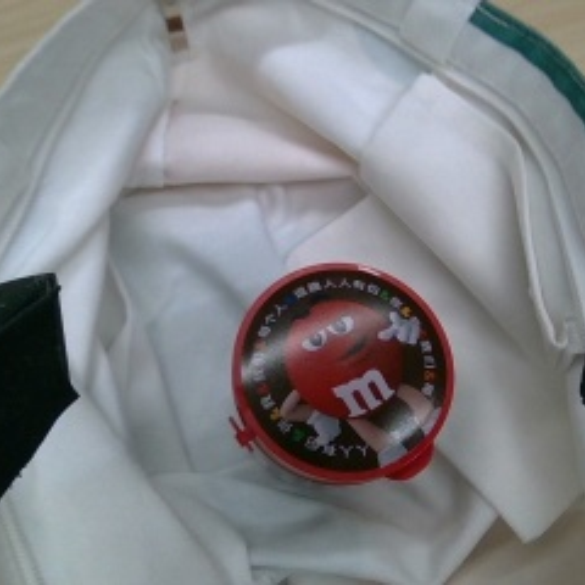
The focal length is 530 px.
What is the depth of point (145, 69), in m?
0.23
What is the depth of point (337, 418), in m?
0.14
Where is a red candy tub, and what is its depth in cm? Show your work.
Pixel: (340, 371)
Edge pixels: (232, 374), (452, 374)
Size in the image = 452 - 232 = 220 px
True size ~ 6.3 cm
Depth = focal length * true size / size in the image = 530 * 6.3 / 220 = 15.2 cm
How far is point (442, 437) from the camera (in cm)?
20.6
